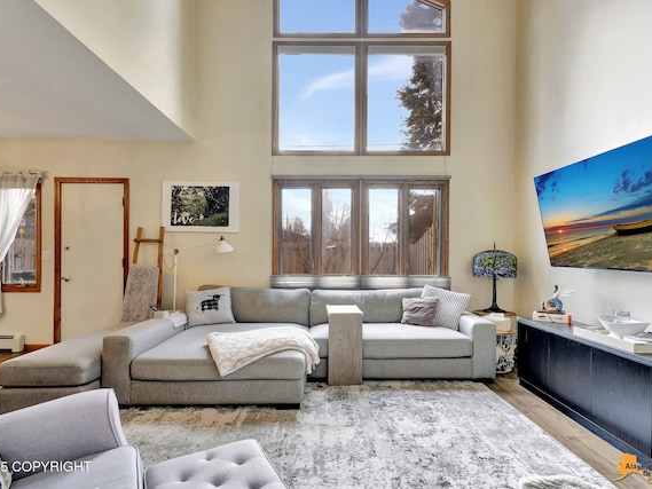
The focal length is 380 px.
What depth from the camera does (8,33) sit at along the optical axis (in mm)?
2200

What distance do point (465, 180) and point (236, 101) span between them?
2906mm

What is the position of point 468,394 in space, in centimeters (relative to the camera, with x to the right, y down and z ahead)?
(120, 127, 318)

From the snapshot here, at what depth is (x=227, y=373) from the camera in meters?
2.86

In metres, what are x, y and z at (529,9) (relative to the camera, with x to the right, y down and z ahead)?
(2.29, -2.63, 4.20)

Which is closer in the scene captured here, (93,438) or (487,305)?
(93,438)

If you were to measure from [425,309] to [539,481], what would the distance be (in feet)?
6.74

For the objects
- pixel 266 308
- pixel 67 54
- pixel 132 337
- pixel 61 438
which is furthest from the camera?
pixel 266 308

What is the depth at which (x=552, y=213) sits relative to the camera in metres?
3.25

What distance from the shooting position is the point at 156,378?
9.56 feet

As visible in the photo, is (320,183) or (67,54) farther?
(320,183)

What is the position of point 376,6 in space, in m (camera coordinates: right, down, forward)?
(0.61, -2.88, 4.56)

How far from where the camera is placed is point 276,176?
14.8 feet

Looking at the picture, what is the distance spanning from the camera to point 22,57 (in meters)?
2.48

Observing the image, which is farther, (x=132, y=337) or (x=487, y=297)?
(x=487, y=297)

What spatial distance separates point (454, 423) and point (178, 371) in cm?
206

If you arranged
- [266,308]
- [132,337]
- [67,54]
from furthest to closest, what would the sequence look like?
[266,308], [132,337], [67,54]

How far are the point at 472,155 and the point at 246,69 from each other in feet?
9.50

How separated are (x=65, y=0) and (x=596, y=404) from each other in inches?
159

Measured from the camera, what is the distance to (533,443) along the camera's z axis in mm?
2343

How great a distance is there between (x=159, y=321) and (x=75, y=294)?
1.66 metres

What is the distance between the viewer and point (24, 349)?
14.6 feet

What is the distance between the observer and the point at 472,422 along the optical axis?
265 cm
